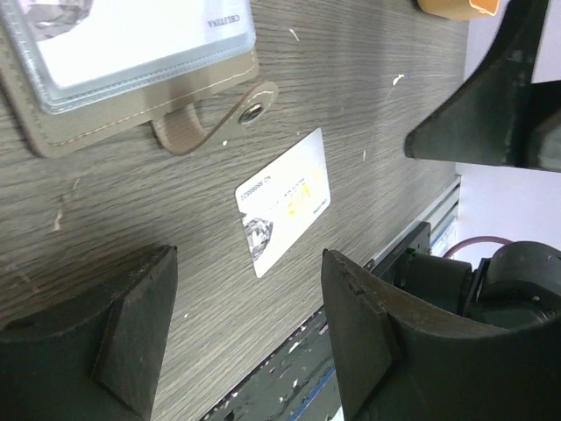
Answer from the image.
In this gripper-camera shot, is the white VIP card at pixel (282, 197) positioned more than 4.6 inches from the fingertips, measured point to point? Answer yes or no. no
is the taupe folding card holder at pixel (87, 89) left or right of the white VIP card in this picture? left
With the camera as the reference point, is the taupe folding card holder at pixel (87, 89) farther or closer than the white VIP card? closer
To be placed on the taupe folding card holder at pixel (87, 89), does the white VIP card have to go down or up in the frame? up
